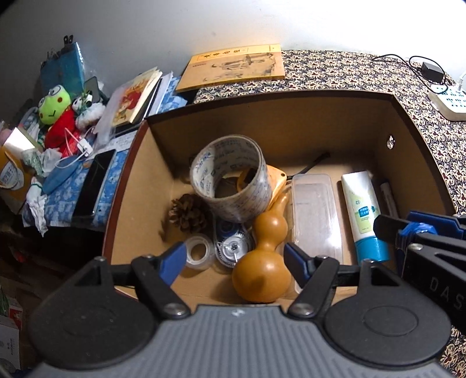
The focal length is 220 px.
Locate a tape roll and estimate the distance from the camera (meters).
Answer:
(230, 177), 0.292 meters

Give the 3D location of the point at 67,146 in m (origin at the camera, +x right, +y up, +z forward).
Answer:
(-0.481, 0.130, 0.450)

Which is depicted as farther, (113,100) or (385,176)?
(113,100)

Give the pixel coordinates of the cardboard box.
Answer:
(291, 115)

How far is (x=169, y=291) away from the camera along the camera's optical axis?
0.069 m

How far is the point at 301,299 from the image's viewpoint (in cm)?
6.5

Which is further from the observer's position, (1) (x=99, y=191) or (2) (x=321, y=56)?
(2) (x=321, y=56)

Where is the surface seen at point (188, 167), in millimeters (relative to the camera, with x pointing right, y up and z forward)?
(-78, 38, 320)

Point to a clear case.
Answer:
(315, 215)

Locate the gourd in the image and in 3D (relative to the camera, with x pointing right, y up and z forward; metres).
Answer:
(263,262), at (0.022, -0.063, 0.193)

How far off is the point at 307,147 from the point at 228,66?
0.320m

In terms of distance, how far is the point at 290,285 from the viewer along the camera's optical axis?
206 mm

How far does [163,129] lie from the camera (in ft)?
0.853

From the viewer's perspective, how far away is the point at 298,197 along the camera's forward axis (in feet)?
0.830

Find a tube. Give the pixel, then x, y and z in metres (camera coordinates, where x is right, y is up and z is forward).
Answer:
(362, 212), at (0.144, -0.022, 0.224)

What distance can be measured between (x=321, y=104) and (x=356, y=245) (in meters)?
0.169

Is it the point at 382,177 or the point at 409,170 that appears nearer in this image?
the point at 409,170

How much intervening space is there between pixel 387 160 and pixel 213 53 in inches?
20.45

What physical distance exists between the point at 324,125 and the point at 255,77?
24.3 cm

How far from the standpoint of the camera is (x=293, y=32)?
0.445 metres

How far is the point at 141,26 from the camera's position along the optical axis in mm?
428

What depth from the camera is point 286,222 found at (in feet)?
0.771
